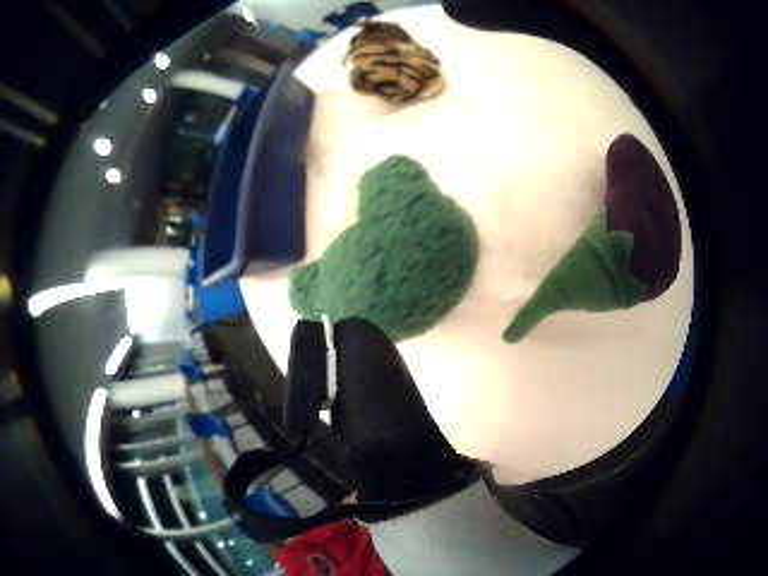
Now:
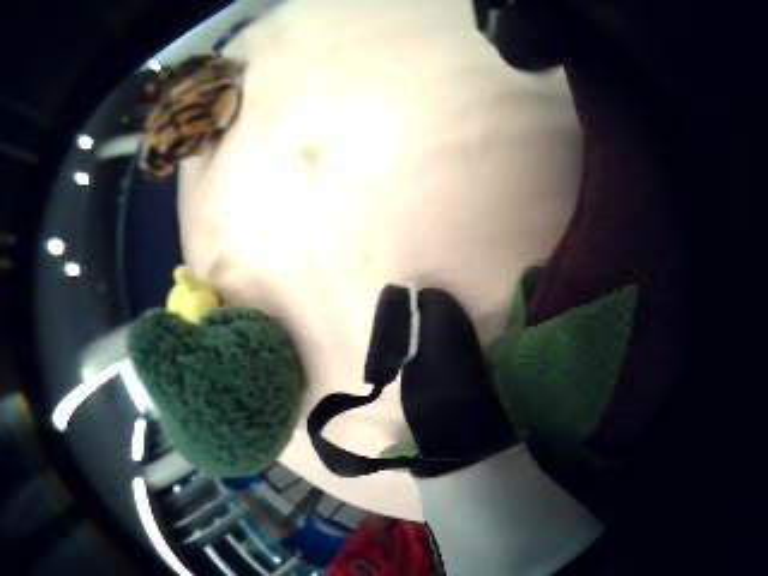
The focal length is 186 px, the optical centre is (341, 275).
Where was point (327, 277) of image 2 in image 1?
[488, 214]
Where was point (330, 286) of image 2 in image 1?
[488, 220]
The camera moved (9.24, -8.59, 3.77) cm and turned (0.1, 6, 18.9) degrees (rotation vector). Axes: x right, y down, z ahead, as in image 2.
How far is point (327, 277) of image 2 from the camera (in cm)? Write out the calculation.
In image 1: (488, 214)
Lens distortion: too large to triangulate
Depth: about 9.8 cm
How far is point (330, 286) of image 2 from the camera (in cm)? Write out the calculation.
In image 1: (488, 220)
Lens distortion: too large to triangulate
Depth: about 9.9 cm
